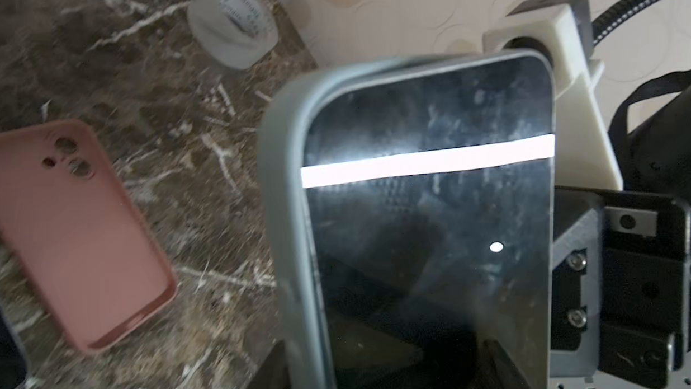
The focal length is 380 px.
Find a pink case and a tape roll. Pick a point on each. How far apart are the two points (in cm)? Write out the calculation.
Pink case: pixel (69, 231), depth ≈ 26.1 cm
Tape roll: pixel (232, 29), depth ≈ 43.0 cm
Offset across the image ≈ 18.6 cm
Depth offset = 43.0 − 26.1 = 16.9 cm
Total distance = √(offset across the image² + depth offset²) = √(18.6² + 16.9²) = 25.1 cm
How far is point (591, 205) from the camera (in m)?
0.145
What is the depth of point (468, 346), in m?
0.087
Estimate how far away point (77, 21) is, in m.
0.330
